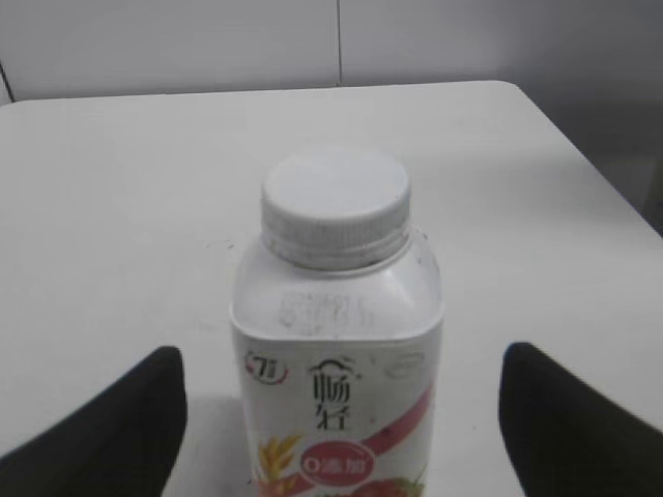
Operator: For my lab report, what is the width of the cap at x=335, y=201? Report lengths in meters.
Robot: Maybe 0.037 m.
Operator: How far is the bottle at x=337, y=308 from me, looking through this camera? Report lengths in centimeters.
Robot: Maybe 12.5 cm.
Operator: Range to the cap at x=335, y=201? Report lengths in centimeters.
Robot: Estimated at 12.3 cm.
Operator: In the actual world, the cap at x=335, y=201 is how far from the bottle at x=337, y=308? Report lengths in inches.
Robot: ~1.0 in
